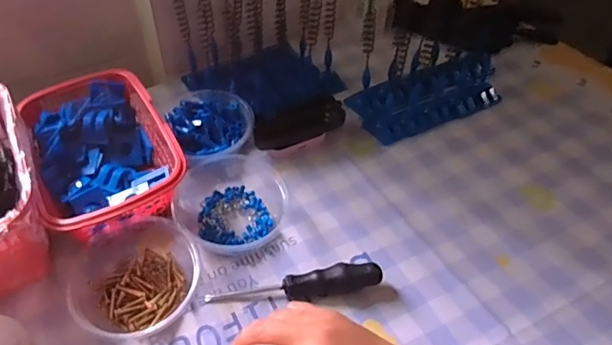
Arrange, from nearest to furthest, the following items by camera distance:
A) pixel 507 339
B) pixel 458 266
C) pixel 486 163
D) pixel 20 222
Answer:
pixel 20 222
pixel 507 339
pixel 458 266
pixel 486 163

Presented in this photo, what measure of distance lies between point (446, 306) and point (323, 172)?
17.9cm

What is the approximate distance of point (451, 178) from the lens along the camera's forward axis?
0.537m

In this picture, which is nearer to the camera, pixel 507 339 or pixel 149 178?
pixel 507 339

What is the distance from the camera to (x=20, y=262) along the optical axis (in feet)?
1.243

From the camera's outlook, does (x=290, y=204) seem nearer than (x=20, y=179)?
No

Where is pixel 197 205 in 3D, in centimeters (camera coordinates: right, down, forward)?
(-12.0, 3.6, 48.3)

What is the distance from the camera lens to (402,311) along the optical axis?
430 mm

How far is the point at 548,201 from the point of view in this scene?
52.0cm

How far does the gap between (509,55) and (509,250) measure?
321 mm

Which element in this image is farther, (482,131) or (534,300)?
(482,131)

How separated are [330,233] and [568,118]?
33.4 cm

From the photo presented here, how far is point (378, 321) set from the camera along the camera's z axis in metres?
0.420

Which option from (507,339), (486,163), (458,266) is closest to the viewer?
(507,339)

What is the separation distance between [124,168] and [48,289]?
0.144 m

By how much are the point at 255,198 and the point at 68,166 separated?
0.678 feet

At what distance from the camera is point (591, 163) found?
55.9cm

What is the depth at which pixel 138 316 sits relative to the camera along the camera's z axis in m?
0.396

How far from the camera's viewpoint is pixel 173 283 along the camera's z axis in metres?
0.418

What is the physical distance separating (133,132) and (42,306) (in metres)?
0.217

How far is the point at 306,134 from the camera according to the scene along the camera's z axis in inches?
21.78

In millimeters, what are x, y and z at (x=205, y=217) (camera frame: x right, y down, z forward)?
(-107, 46, 469)

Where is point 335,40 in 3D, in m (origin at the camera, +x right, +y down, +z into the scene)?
(0.040, -0.199, 0.691)
